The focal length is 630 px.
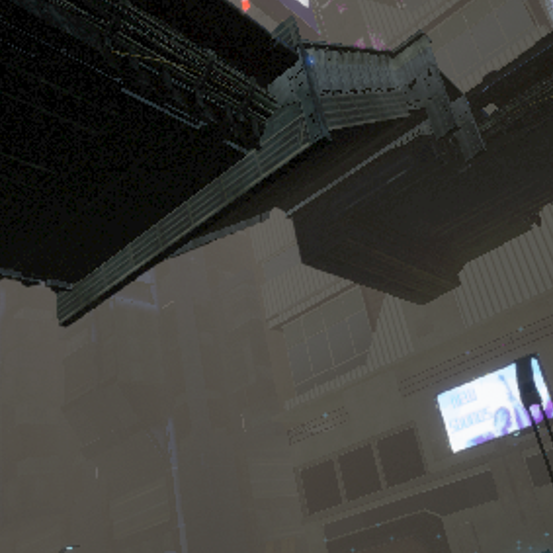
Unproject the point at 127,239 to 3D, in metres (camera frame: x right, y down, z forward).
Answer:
(-2.02, -0.51, 9.35)

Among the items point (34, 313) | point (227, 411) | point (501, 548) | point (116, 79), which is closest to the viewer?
point (116, 79)

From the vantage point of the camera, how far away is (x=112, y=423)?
41.9 meters

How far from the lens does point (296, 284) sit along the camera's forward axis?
3710cm

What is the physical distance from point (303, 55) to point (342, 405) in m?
29.6

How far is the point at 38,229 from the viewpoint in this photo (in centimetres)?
880

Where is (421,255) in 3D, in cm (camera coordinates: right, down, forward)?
(428, -61, 1782)

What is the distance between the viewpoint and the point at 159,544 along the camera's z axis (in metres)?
39.5

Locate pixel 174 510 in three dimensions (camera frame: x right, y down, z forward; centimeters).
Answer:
(-590, 1433, 3912)

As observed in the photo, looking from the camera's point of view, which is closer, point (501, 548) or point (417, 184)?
point (417, 184)

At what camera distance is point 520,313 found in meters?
27.2

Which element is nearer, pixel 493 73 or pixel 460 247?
pixel 493 73

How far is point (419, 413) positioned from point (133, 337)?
21.0m

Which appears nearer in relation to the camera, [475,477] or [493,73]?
[493,73]

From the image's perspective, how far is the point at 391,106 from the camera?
40.5 ft

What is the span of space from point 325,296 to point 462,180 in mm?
20673

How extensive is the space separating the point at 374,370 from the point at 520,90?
19.9 metres

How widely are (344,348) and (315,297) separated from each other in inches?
138

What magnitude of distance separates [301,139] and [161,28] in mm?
1896

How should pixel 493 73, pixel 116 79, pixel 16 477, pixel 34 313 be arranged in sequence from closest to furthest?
pixel 116 79, pixel 493 73, pixel 16 477, pixel 34 313

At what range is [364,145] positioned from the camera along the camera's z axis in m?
13.5

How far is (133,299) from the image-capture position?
148ft

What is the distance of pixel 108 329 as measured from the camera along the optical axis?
42.7 meters
